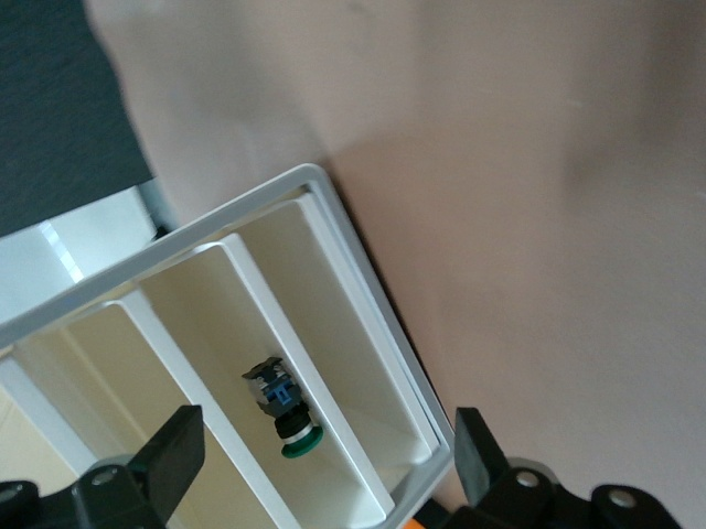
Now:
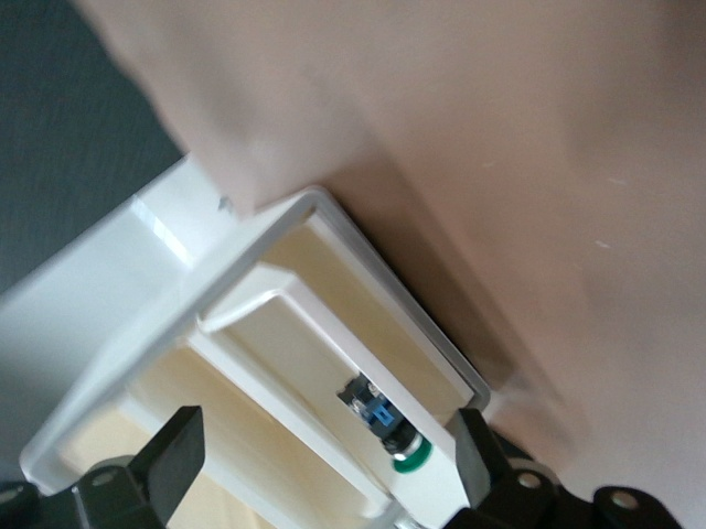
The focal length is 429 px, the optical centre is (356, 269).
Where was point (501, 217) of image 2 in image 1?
[569, 179]
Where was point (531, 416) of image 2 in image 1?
hidden
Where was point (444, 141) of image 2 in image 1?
[524, 77]
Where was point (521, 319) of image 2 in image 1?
[543, 329]
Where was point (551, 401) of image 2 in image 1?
[542, 450]
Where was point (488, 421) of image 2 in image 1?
[436, 491]
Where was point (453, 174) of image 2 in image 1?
[521, 124]
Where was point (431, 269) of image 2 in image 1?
[435, 272]
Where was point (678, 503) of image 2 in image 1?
out of view
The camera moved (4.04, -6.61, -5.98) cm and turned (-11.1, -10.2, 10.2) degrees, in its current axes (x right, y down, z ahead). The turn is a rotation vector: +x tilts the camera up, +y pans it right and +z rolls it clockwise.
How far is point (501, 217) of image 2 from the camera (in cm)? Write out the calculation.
Match in image 1: (569, 179)
Lens distortion: small
With the camera's turn undone = (569, 179) rotated by (11.1, 10.2, -10.2) degrees = (664, 18)
Parallax in y = 18 - 217 = -199 px
Pixels from centre = 18 - 269 = -251 px
Depth = (focal length × move down - pixels from centre × move ahead) / parallax = (429 × (-6.61) - (-251) × (-5.98)) / (-199) = (-2835.69 - 1500.98) / (-199) = -4336.67 / (-199) = 21.8 cm
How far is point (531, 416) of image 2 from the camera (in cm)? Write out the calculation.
Match in image 1: hidden, so can't triangulate
Depth ≈ 40.2 cm
